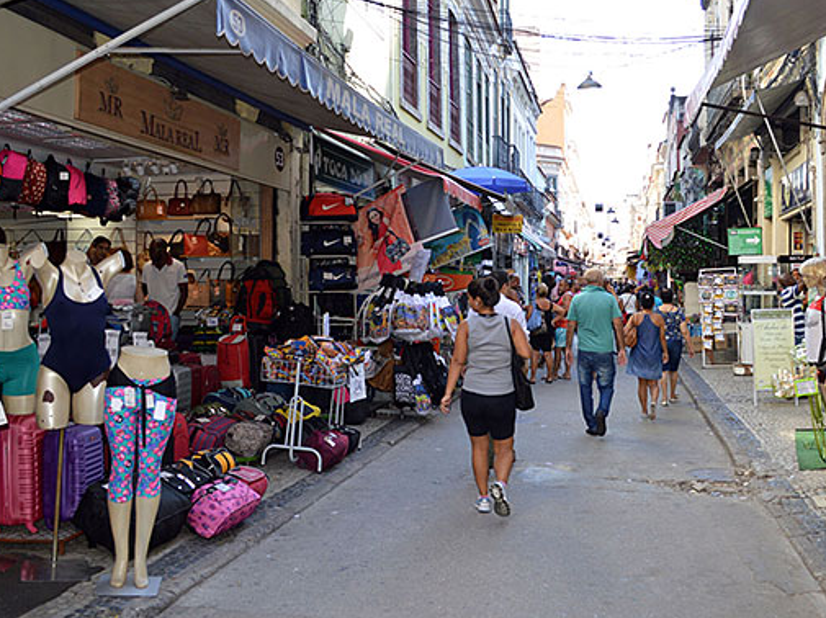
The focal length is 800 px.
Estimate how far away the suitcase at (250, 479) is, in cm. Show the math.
Edges: (232, 469), (265, 493)
Real size ≈ 31.3 cm
Size in the image = √((265 − 232)² + (493 − 469)²) = 41 px
Depth = focal length × real size ÷ size in the image = 800 × 31.3 ÷ 41 = 610.7 cm
